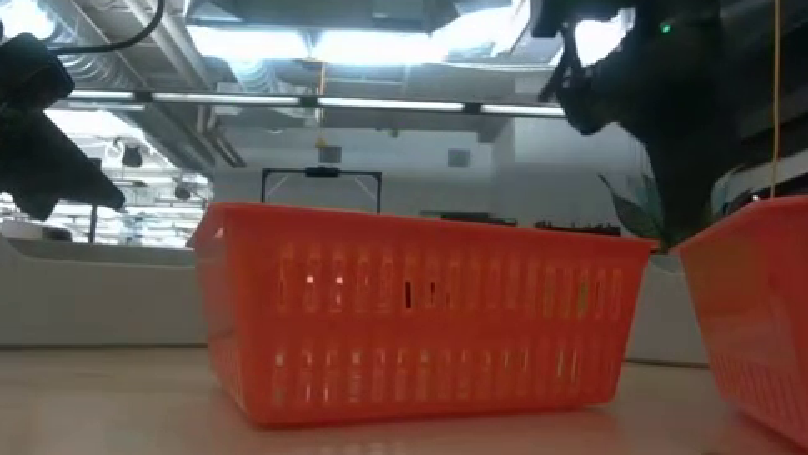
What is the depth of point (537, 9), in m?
0.41
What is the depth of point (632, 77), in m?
0.33
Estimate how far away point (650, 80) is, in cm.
32.3
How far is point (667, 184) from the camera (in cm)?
37.3
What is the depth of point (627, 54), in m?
0.33
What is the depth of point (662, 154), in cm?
37.4
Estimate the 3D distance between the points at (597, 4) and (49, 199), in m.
0.43
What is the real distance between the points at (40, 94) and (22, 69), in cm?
3.7
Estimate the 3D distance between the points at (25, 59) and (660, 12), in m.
0.45
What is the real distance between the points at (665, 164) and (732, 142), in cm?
7.5
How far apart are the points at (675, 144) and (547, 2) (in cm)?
13.7
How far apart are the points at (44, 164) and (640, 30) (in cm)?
43.9
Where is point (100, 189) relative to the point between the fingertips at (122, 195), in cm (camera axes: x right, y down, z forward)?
-1.1, -0.4, -1.1
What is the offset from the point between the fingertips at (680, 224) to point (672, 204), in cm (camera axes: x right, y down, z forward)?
-1.4, -1.3, -1.5
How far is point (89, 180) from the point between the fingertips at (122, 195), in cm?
2.5
